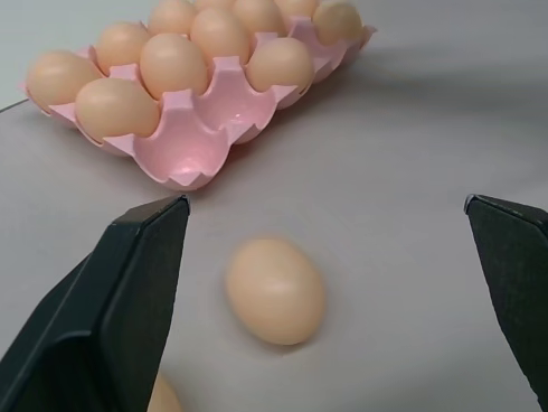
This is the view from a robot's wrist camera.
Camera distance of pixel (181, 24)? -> 297 millimetres, roughly.
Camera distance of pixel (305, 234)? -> 231 millimetres, roughly.
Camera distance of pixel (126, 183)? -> 252 millimetres, roughly.
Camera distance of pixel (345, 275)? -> 214 millimetres, roughly.
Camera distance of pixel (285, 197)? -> 251 millimetres, roughly.
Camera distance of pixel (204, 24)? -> 287 millimetres, roughly.
